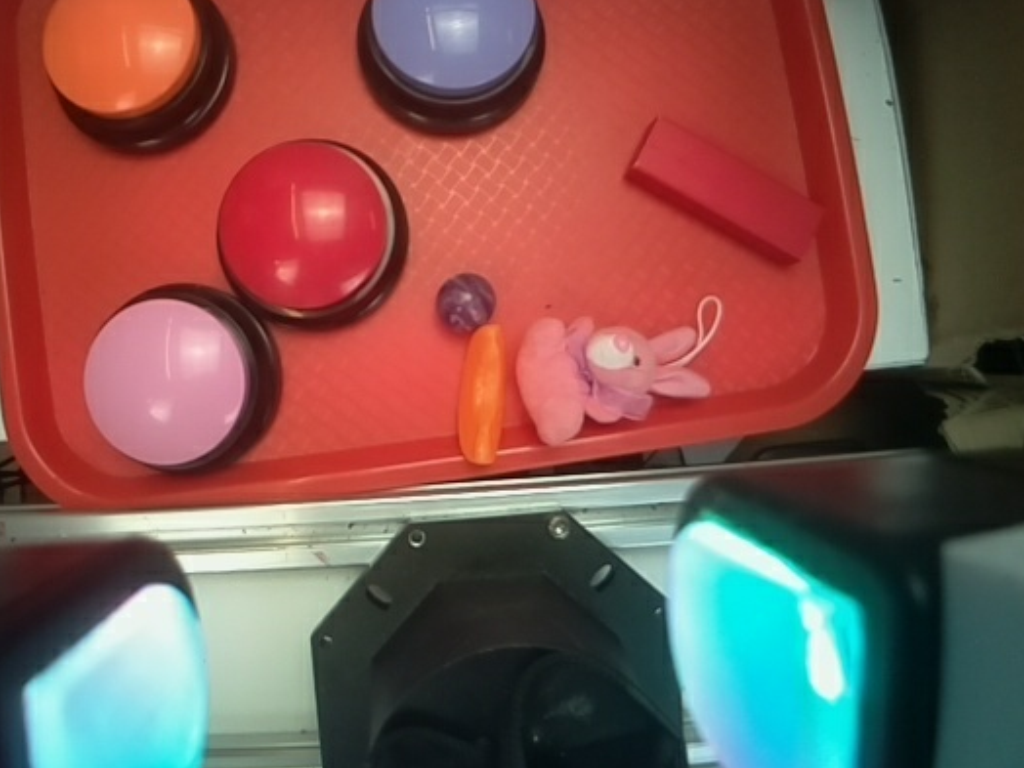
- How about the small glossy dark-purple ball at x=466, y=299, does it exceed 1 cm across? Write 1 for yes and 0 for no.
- 1
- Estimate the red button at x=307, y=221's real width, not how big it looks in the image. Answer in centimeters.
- Approx. 7.5 cm
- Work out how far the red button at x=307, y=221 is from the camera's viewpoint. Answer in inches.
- Approx. 10.4 in
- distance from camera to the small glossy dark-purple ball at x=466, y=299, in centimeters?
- Approx. 27.6 cm
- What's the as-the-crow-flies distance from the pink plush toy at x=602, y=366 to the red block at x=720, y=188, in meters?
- Approx. 0.101 m
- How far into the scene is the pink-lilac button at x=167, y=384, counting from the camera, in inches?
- Approx. 10.4 in
